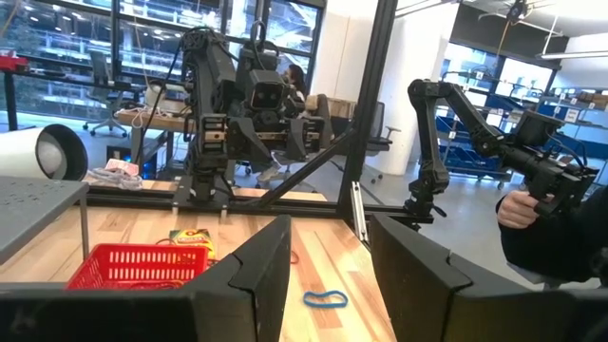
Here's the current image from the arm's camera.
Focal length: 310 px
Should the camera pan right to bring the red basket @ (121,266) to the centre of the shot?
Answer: no
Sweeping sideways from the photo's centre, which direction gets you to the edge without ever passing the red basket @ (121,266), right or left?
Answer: right
